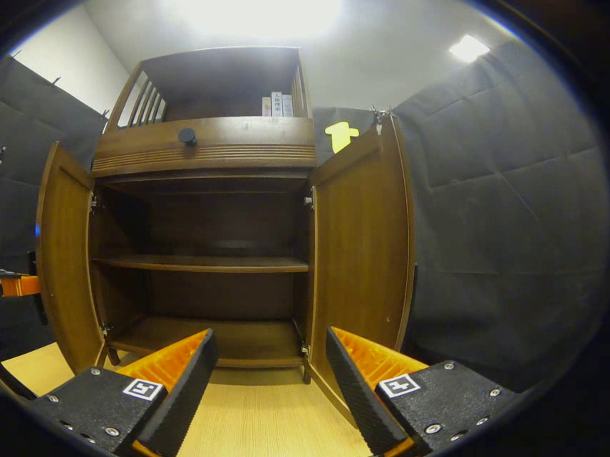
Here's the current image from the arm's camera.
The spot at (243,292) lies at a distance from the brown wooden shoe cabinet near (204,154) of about fifty-six centimetres.
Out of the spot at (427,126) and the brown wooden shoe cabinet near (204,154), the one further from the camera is the spot at (427,126).
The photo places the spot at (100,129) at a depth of eighty-seven centimetres.
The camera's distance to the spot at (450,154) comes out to seventy-five centimetres.
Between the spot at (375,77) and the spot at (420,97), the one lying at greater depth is the spot at (375,77).
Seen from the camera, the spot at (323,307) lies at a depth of forty-two centimetres.
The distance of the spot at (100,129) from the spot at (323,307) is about one hundred sixty-five centimetres.
